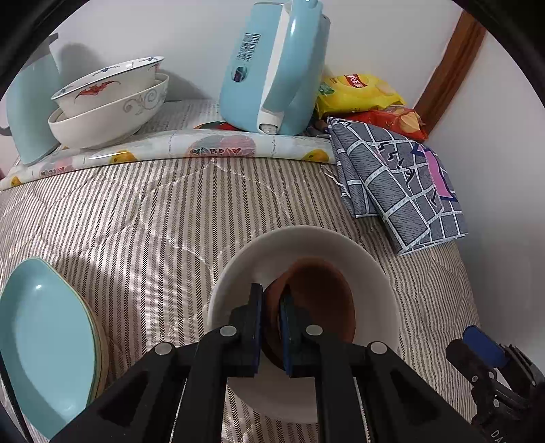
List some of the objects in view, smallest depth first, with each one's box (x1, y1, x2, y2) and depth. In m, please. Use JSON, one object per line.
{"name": "white bowl", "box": [207, 226, 400, 423], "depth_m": 0.093}
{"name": "gray patterned cloth", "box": [0, 157, 479, 443], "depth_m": 0.166}
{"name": "gray patterned cloth", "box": [328, 118, 467, 254], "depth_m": 0.197}
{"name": "red snack bag", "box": [342, 105, 428, 142], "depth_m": 0.259}
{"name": "yellow chip bag", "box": [316, 74, 406, 118], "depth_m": 0.275}

